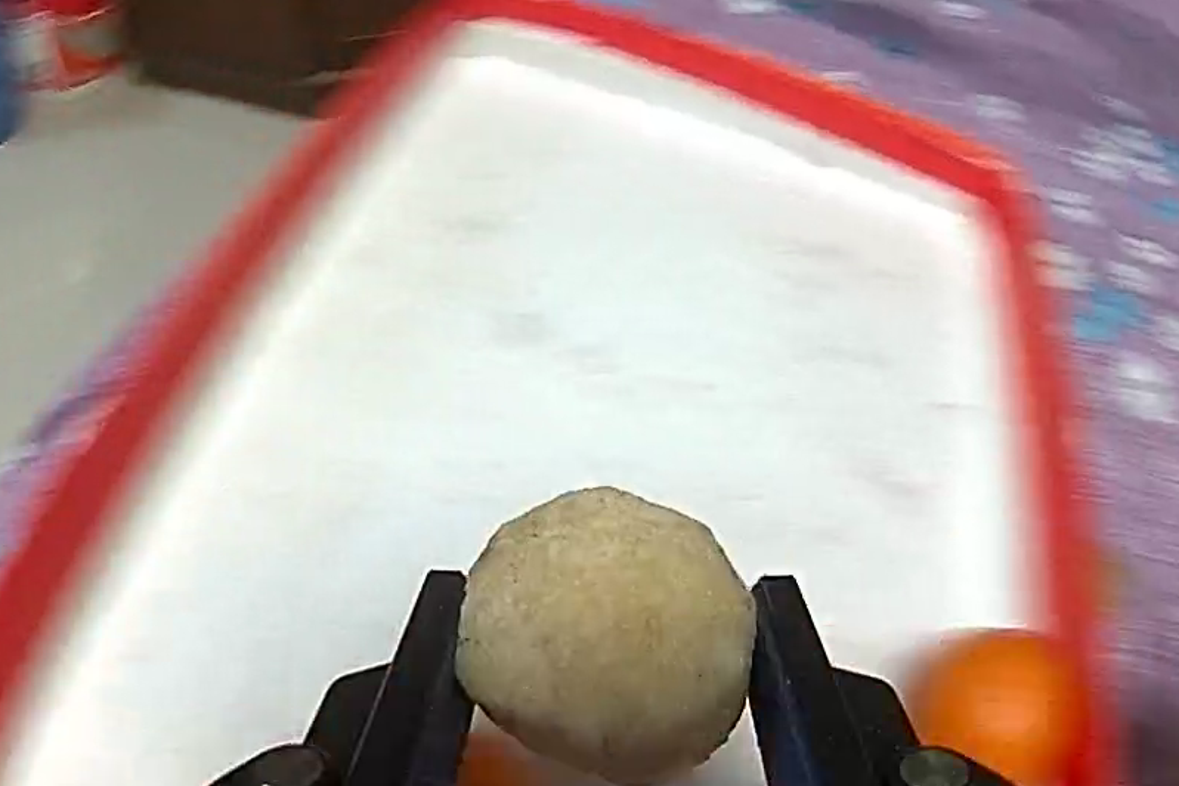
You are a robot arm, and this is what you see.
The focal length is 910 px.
> How wide do my fingers need to spread to hold the round pale chunk at <609, 618> (cm)?
4 cm
> Which is the closer of the two, the small orange at <995, 699> or the round pale chunk at <609, 618>?
the round pale chunk
